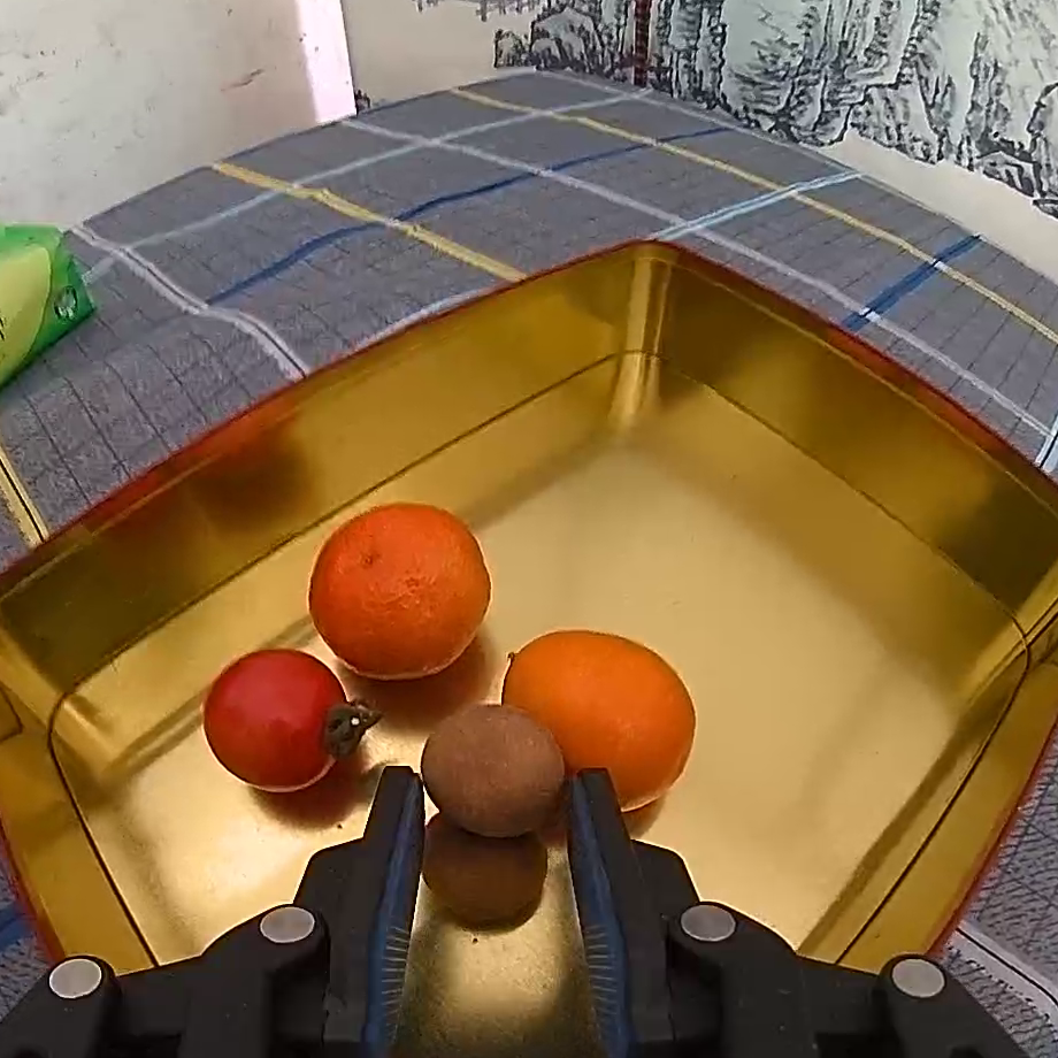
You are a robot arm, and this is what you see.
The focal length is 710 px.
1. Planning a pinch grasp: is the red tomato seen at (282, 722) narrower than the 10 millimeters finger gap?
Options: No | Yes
No
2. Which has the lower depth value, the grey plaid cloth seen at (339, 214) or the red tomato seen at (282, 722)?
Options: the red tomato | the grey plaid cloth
the red tomato
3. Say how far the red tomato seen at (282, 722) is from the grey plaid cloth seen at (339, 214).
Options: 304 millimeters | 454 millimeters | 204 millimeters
304 millimeters
